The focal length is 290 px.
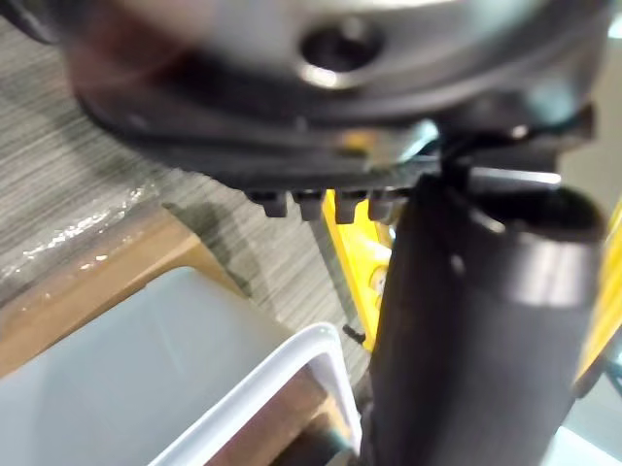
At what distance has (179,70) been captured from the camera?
0.04 meters

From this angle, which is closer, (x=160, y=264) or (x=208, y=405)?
(x=208, y=405)

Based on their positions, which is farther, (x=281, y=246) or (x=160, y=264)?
(x=281, y=246)

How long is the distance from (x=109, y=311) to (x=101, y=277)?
8.6 centimetres

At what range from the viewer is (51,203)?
54.7cm

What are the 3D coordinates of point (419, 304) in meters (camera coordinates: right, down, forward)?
(0.017, 0.010, 0.053)

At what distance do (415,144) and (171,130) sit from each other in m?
0.04

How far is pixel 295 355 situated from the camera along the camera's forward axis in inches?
11.22

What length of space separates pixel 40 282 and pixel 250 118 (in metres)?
0.73

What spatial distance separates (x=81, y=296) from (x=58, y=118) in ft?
1.04

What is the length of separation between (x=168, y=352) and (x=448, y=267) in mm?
385

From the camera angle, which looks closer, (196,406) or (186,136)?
(186,136)

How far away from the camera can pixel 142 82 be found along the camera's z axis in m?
0.04

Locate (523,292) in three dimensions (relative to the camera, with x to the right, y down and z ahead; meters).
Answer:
(0.029, 0.006, 0.042)

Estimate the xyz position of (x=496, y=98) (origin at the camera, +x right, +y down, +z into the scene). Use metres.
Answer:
(0.025, -0.022, 0.042)

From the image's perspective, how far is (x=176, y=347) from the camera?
0.35 metres

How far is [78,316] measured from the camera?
460mm

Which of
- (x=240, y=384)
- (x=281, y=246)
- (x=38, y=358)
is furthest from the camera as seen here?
(x=281, y=246)

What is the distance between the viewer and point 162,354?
13.76 inches

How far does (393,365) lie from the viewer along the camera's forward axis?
2.39 inches

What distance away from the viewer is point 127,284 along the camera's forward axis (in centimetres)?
47.7

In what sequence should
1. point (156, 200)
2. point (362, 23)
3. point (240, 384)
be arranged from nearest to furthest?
point (362, 23)
point (240, 384)
point (156, 200)

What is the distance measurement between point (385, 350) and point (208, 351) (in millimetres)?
315
